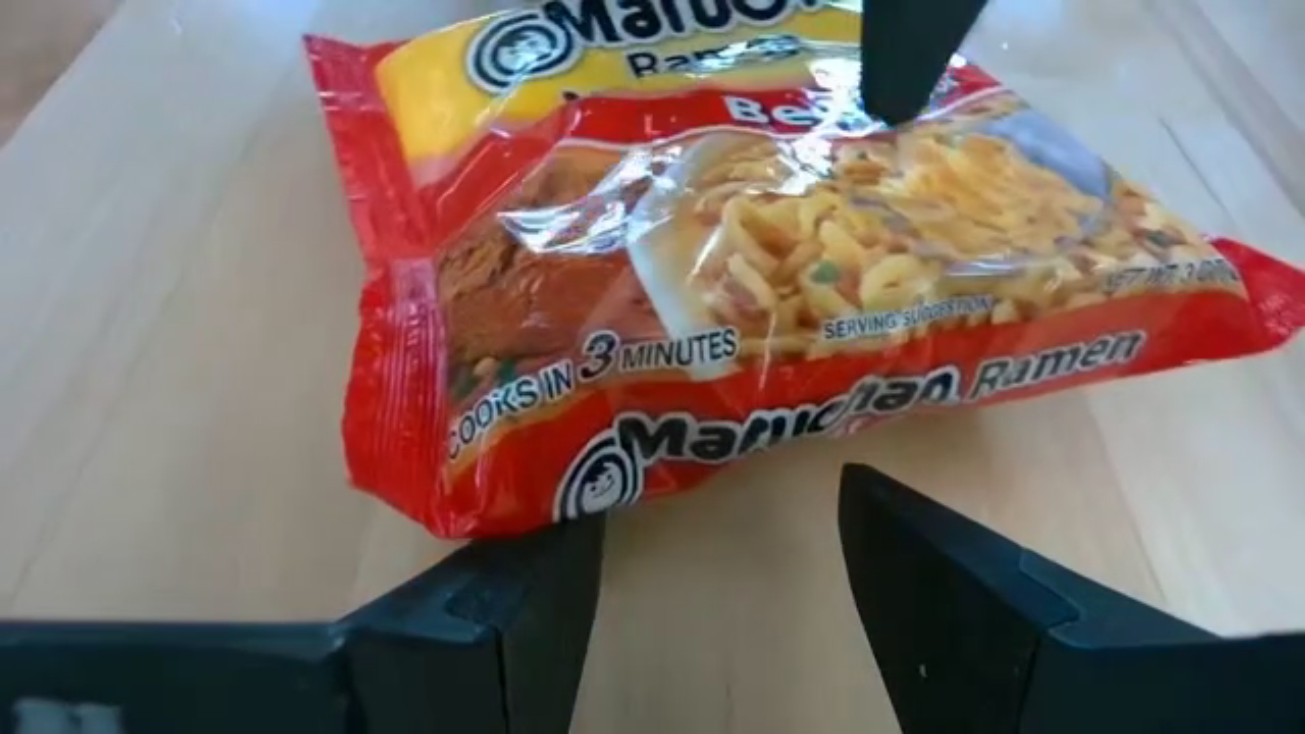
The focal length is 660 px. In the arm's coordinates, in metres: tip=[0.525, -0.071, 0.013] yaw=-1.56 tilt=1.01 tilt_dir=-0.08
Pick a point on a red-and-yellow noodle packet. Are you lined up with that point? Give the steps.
Red-and-yellow noodle packet: pixel (700, 272)
Where the gripper would land if it went straight down: (719, 488)
Error right in the picture ≈ -0.009 m
Error up in the picture ≈ 0.013 m
Picture right, in the arm's axes = (cos(yaw), sin(yaw)) = (cos(-1.56), sin(-1.56)) = (0.011, -1.000)
Picture up, in the arm's axes = (-sin(yaw), cos(yaw)) = (1.000, 0.011)
Move = error right · picture right + error up · picture up = -0.009 · (0.011, -1.000) + 0.013 · (1.000, 0.011) = (0.013, 0.009) m
Goal = tip + move = (0.525, -0.071) + (0.013, 0.009) = (0.538, -0.062) m
Distance to move = √(0.013² + 0.009²) = 0.016 m
Lined up (within 0.02 m)? 0.016 < 0.02, so yes
